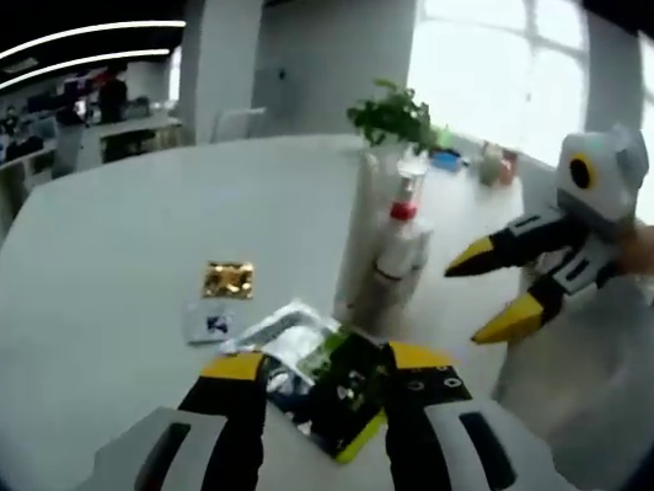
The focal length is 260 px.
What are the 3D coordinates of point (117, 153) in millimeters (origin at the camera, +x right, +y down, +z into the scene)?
(-2090, -879, 1857)

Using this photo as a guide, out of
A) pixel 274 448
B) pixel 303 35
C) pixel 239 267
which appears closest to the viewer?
pixel 274 448

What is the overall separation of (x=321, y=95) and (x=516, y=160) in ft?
7.56

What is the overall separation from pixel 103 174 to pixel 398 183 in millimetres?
900

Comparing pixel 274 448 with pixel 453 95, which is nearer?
pixel 274 448

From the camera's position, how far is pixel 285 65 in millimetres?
2746

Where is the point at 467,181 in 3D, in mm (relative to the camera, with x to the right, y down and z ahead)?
(615, -266, 993)

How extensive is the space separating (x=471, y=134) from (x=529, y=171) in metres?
0.63

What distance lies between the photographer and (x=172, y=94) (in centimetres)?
300.9

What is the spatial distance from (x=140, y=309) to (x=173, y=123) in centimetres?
240.3

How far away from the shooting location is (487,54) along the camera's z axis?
1518 mm

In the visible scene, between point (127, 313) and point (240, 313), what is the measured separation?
5.53 inches

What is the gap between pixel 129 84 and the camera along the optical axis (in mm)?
2440

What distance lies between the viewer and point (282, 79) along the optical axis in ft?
9.38

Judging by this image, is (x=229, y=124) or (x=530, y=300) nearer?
(x=530, y=300)

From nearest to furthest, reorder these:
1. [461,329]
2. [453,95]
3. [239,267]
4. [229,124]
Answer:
[461,329]
[239,267]
[229,124]
[453,95]

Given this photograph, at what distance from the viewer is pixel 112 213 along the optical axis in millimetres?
410

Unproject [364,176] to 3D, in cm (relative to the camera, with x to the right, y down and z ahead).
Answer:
(2.8, -5.1, 19.1)

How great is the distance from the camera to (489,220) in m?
0.61

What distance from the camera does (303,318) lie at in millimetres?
280

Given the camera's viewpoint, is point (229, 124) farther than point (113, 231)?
Yes

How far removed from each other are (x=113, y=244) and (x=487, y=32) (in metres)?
2.83

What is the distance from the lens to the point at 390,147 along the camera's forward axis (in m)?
0.99
